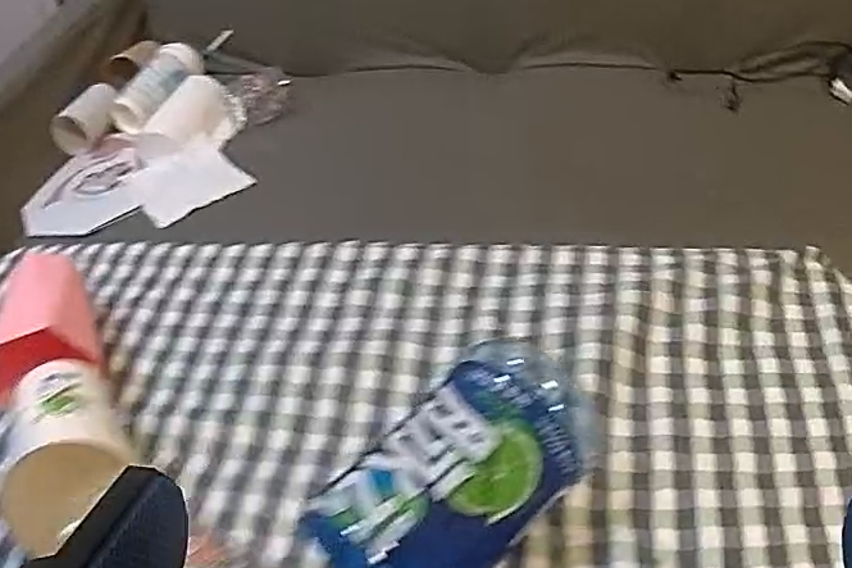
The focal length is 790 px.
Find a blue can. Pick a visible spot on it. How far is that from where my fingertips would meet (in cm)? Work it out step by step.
Where the fingertips would meet: at (526, 468), depth ≈ 12.9 cm
Blue can: at (501, 439), depth ≈ 27.3 cm
Ahead = object depth − fingertip depth = 27.3 − 12.9 = 14.4 cm
Right of the fingertips ≈ -0.7 cm
Down from the fingertips ≈ 3.0 cm
Straight-line distance = √(ahead² + right² + down²) = √(14.4² + (-0.7)² + 3.0²) = 14.7 cm
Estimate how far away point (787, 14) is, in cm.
103.3
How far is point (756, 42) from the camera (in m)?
1.056
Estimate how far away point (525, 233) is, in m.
0.809
